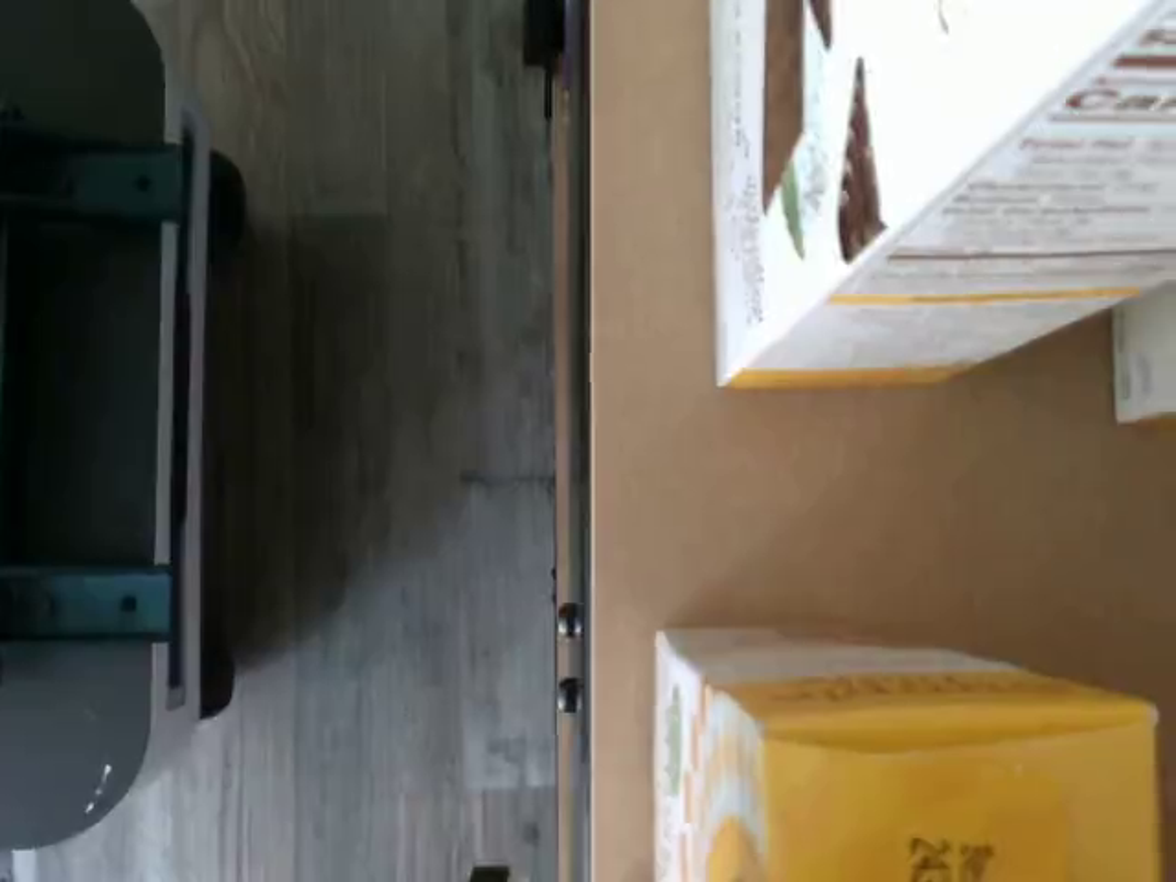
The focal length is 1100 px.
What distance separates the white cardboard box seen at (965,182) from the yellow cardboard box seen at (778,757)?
~6.3 centimetres
